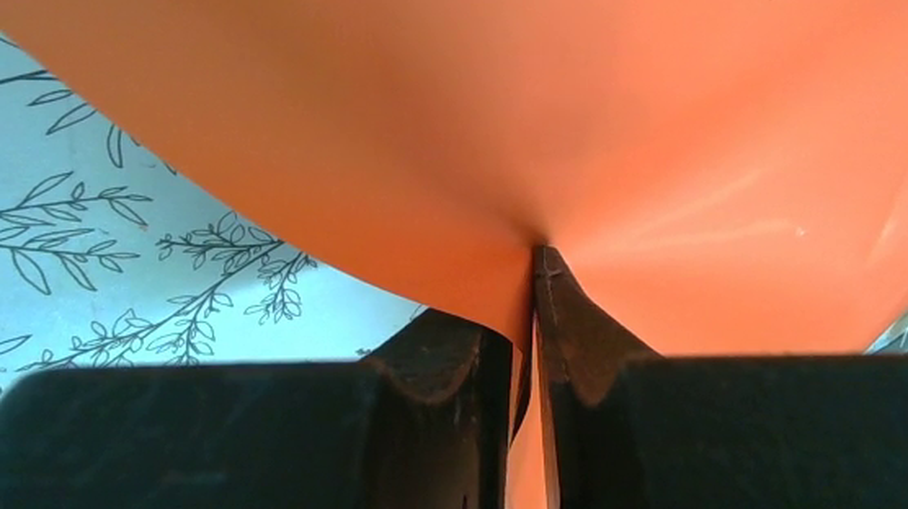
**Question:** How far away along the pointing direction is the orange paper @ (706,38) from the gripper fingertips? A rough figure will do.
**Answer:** Roughly 4 cm.

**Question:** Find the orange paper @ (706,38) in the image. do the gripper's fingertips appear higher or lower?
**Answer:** Lower.

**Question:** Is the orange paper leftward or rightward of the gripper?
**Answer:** Right.

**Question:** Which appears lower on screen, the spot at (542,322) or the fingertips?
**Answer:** The spot at (542,322).

